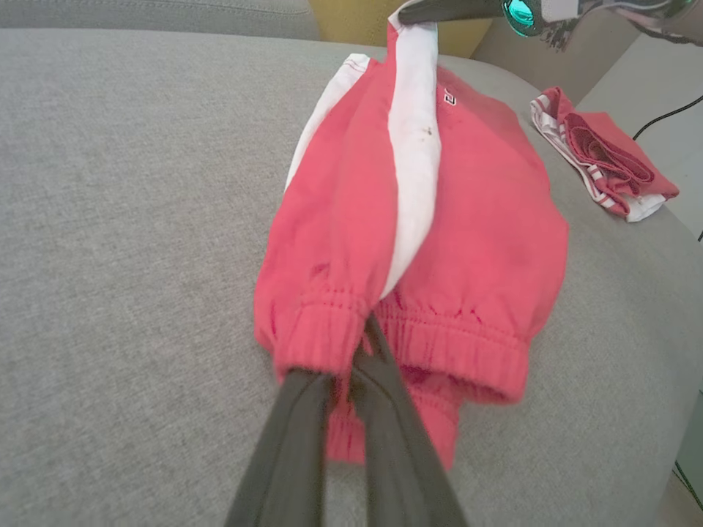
The depth of the surface at (x=578, y=410) exceeds that of the surface at (x=170, y=355) by seventy-five millimetres.
Weighing the surface at (x=236, y=171) against the surface at (x=304, y=350) for camera distance, the nearer is the surface at (x=304, y=350).
The range from the camera to the surface at (x=21, y=364) is one hundred nine millimetres.
From the look of it, the surface at (x=636, y=162) is three hundred sixty-three millimetres from the camera.
distance from the surface at (x=170, y=355) to the surface at (x=578, y=410) is roughly two hundred seventeen millimetres
Looking through the camera, the surface at (x=594, y=337) is about two hundred forty-four millimetres away.
